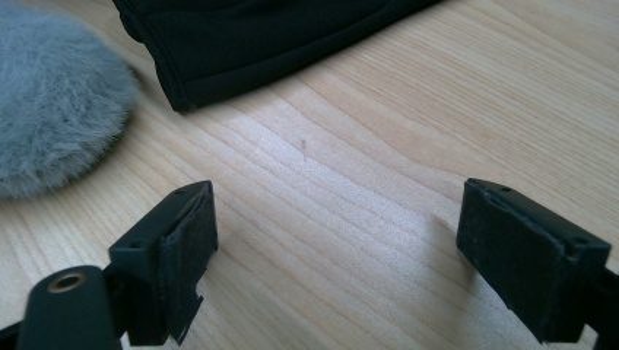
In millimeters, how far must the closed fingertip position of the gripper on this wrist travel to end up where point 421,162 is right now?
35

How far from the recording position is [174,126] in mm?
126

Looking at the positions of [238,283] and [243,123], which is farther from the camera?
[243,123]

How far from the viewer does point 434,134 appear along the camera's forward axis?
4.86 inches

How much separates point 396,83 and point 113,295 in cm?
12.5

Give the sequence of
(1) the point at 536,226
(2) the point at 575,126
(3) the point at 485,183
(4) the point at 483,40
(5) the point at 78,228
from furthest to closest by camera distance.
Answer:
(4) the point at 483,40 → (2) the point at 575,126 → (5) the point at 78,228 → (3) the point at 485,183 → (1) the point at 536,226

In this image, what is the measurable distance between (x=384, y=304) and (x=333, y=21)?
0.383 feet

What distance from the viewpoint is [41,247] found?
10.3cm

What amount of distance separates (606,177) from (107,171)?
0.183 meters

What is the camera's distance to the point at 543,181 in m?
0.114

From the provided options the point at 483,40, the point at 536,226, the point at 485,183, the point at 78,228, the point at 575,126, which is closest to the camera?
the point at 536,226

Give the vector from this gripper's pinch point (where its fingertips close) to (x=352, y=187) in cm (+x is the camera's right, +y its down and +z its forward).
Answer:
(0.7, -0.2, 0.0)

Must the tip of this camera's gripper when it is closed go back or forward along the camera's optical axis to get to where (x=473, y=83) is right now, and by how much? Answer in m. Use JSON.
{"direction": "forward", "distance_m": 0.024}

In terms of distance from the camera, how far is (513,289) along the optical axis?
2.76 inches

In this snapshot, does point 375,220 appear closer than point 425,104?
Yes

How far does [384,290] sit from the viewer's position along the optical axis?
0.096 meters

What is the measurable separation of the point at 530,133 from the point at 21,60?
7.12 inches

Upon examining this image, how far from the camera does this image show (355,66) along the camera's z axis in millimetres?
142

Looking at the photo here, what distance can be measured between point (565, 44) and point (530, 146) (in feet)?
0.223

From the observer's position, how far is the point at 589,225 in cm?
10.6

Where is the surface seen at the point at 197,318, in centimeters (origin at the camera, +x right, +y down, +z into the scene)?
(-3.3, 4.2, 9.3)

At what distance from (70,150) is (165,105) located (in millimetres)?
40

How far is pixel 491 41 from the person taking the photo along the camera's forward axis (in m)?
0.150

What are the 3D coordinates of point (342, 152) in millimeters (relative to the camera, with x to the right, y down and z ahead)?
(13, -8, 120)

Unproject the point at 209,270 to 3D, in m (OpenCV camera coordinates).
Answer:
(-0.031, 0.030, 0.099)

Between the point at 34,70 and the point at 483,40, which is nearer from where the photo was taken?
the point at 34,70

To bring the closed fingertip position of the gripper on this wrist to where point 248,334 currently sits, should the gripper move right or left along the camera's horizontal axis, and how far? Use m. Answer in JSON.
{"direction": "left", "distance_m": 0.026}
